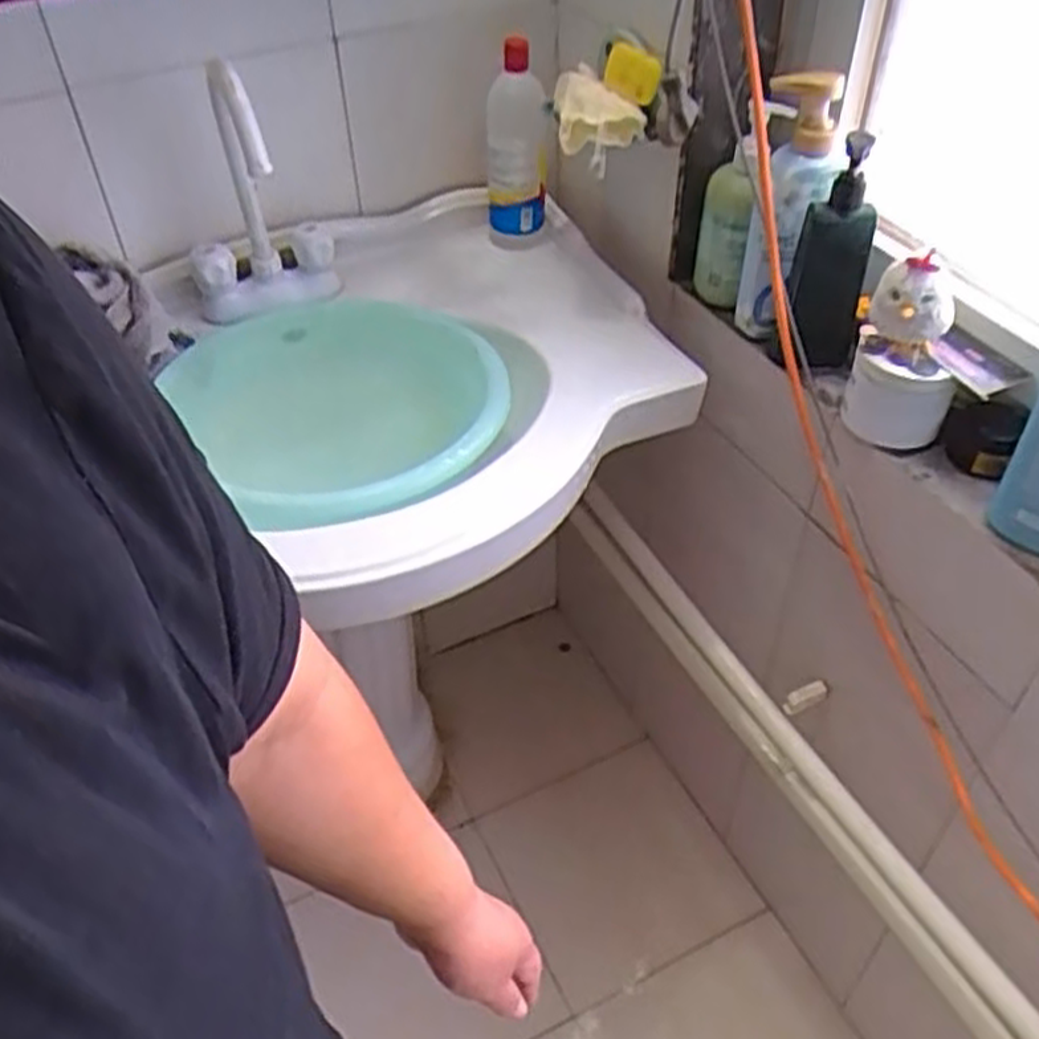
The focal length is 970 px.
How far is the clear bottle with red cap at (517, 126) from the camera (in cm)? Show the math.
Endpoints: (517, 35), (517, 241)
Real span ≈ 22.4 cm
Apparent span = 241 - 35 = 206 px
Depth = focal length · real span / apparent span = 970 · 22.4 / 206 = 105.5 cm
